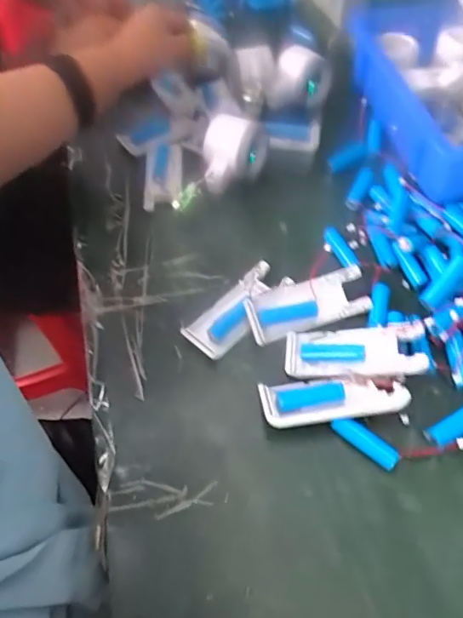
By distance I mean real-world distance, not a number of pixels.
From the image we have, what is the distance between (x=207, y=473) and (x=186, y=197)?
27.4cm

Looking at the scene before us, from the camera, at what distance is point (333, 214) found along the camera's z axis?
0.475 m

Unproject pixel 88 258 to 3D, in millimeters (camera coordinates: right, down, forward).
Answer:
(-142, -51, 478)

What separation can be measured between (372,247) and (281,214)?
97 millimetres

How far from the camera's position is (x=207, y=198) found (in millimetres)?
498

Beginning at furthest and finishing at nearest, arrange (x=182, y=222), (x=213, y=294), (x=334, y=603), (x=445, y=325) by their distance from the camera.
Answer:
(x=182, y=222) → (x=213, y=294) → (x=445, y=325) → (x=334, y=603)

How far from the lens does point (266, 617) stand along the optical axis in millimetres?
296

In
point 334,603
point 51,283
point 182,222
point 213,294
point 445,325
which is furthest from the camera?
point 51,283

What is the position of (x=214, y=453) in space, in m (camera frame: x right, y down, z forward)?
(-0.012, 0.106, 0.354)

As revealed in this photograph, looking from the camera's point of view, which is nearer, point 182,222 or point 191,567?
point 191,567

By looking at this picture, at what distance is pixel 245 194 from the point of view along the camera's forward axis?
505mm

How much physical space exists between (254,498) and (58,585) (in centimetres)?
13.6

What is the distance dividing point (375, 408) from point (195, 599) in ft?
0.574

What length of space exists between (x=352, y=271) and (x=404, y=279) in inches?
2.19

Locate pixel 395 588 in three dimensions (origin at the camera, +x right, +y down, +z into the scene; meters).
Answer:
(0.102, 0.174, 0.298)

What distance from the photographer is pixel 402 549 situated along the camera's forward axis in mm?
311

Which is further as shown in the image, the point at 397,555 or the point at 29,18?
the point at 29,18

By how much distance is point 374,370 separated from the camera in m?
0.367

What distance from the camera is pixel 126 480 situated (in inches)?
13.53

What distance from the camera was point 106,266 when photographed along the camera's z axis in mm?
468

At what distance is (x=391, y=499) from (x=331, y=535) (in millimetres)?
48

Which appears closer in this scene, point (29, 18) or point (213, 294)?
point (213, 294)

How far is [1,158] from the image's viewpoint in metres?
0.480
